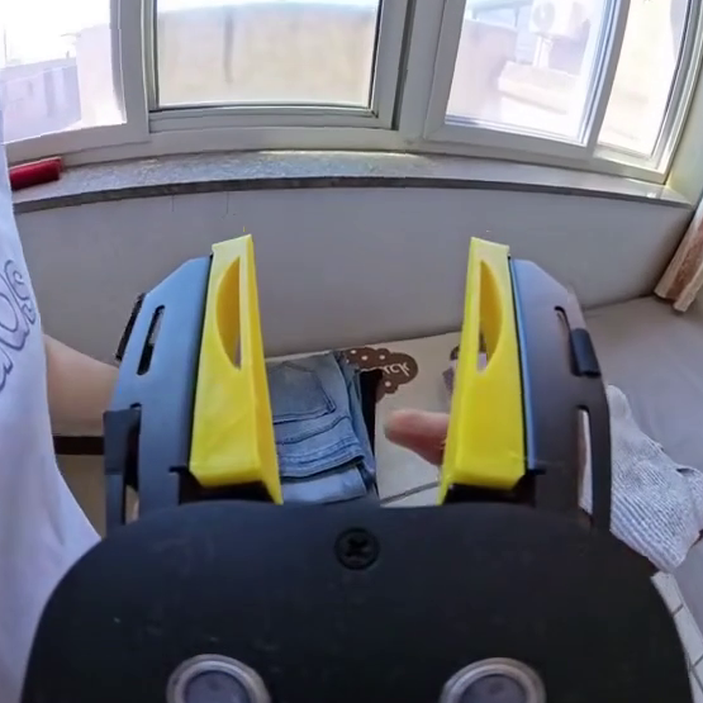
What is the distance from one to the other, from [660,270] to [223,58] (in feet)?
7.769

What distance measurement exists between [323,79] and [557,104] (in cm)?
100.0

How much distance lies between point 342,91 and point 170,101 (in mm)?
600

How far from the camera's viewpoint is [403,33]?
0.850m

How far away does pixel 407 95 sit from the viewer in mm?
986

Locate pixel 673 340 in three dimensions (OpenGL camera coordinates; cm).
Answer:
(161.2, -2.1, -135.4)

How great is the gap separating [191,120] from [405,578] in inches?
50.17

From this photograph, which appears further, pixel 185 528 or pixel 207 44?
pixel 207 44

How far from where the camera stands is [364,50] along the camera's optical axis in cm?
90.5

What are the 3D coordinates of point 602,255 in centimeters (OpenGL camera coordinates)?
(116.8, 40.2, -135.8)

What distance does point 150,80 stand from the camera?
788mm

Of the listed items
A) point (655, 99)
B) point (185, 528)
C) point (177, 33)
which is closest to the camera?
point (185, 528)

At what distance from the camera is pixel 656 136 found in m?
1.259

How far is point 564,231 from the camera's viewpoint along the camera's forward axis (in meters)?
1.226

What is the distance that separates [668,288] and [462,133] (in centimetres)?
152.3

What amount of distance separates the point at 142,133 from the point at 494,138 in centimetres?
126.1

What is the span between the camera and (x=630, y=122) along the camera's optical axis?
3.911 ft

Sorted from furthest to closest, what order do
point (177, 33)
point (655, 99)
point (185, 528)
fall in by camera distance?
point (655, 99)
point (177, 33)
point (185, 528)

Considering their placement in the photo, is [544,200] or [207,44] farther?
[544,200]

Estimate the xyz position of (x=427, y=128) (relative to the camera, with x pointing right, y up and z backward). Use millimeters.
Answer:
(270, 776, -1070)

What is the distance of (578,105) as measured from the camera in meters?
1.102

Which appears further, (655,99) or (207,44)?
(655,99)

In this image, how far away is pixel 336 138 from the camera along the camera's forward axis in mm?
1043
